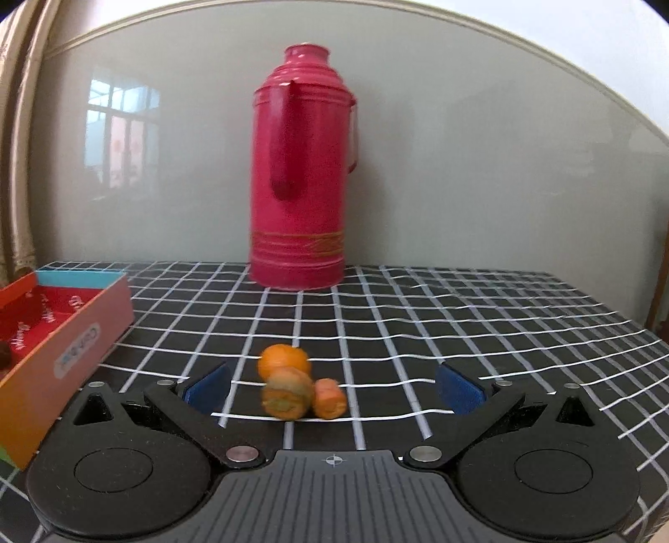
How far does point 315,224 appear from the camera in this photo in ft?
1.33

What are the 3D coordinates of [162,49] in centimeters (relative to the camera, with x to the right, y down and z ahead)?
(-33.2, -46.0, 39.7)

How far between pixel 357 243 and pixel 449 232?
0.18 metres

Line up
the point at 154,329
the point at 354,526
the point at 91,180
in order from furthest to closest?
the point at 91,180
the point at 154,329
the point at 354,526

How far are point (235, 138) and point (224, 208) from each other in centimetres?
12.5

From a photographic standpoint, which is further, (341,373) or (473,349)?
(473,349)

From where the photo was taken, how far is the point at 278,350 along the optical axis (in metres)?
0.22

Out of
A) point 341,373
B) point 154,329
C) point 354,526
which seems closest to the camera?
point 354,526

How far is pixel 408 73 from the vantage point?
0.46 meters

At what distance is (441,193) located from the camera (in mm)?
538

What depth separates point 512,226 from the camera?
0.57 metres

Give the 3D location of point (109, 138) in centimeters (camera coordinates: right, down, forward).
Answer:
(-44.1, -29.6, 44.2)

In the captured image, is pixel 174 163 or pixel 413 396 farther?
pixel 174 163

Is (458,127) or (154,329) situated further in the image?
(458,127)

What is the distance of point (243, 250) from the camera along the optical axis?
54.1 centimetres

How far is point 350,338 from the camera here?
30.9cm

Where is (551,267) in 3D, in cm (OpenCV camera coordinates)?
(51.1, -5.2, 60.8)

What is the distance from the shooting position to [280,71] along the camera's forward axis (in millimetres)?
344

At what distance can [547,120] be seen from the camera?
0.50 meters

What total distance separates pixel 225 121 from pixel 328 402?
492mm

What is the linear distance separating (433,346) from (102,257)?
63.0cm

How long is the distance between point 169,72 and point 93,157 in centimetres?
23.0

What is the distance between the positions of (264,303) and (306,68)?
0.32 meters
